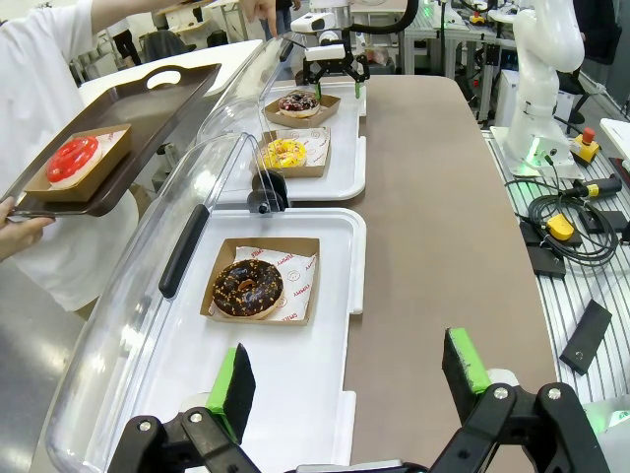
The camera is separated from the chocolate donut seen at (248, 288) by 45.1 centimetres.
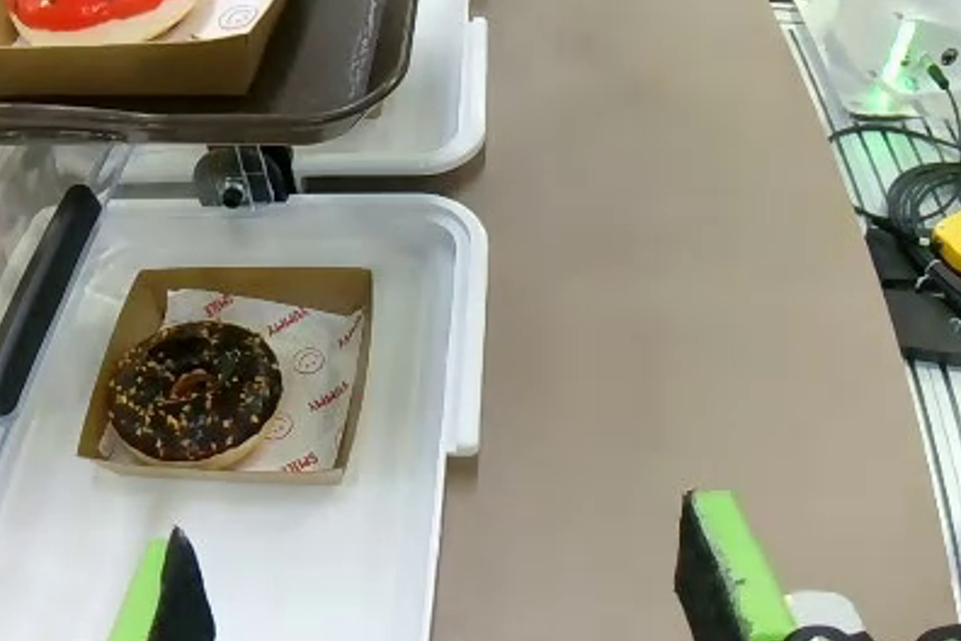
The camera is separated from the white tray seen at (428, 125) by 61.5 centimetres.
